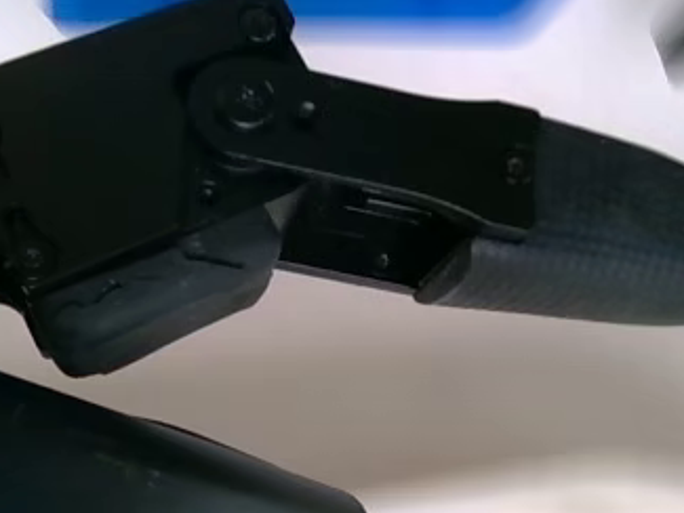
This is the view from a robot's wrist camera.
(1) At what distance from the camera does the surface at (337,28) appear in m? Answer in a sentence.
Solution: The camera depth at the surface at (337,28) is 0.301 metres.
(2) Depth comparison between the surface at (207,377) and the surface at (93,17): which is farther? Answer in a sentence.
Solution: Of the surface at (207,377) and the surface at (93,17), the camera is farther from the surface at (207,377).
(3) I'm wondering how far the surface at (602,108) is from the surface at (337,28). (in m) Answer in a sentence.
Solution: Going straight from the surface at (337,28) to the surface at (602,108) covers 0.305 metres.
